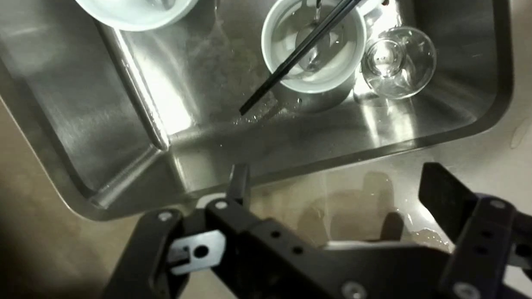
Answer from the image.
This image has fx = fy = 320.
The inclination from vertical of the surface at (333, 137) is 60°.
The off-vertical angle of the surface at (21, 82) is 1°.
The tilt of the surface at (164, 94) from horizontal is 5°.
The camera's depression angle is 68°.
